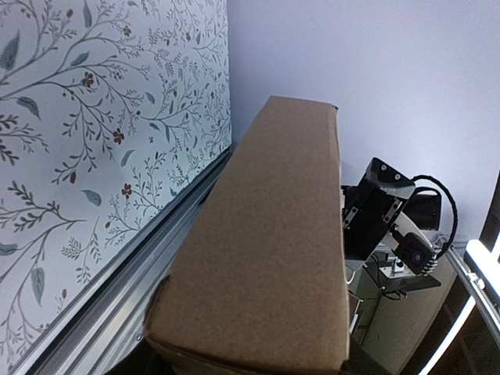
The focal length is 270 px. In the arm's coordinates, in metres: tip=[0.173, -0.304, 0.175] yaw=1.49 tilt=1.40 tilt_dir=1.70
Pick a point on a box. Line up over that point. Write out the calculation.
Box: pixel (251, 301)
Where the gripper would land: left of the picture
Error right in the picture ≈ -0.019 m (as if seen from straight overhead; perspective puts the point's pixel right of the landing spot)
Error up in the picture ≈ 0.026 m
Picture right, in the arm's axes = (cos(yaw), sin(yaw)) = (cos(1.49), sin(1.49)) = (0.081, 0.997)
Picture up, in the arm's axes = (-sin(yaw), cos(yaw)) = (-0.997, 0.081)
Move = error right * picture right + error up * picture up = -0.019 * (0.081, 0.997) + 0.026 * (-0.997, 0.081) = (-0.027, -0.017) m
New position = tip + move = (0.173, -0.304) + (-0.027, -0.017) = (0.146, -0.321) m
Length of the move = sqrt((-0.027)^2 + (-0.017)^2) = 0.032 m
Lined up already (within 0.02 m)? 0.032 >= 0.02, so no
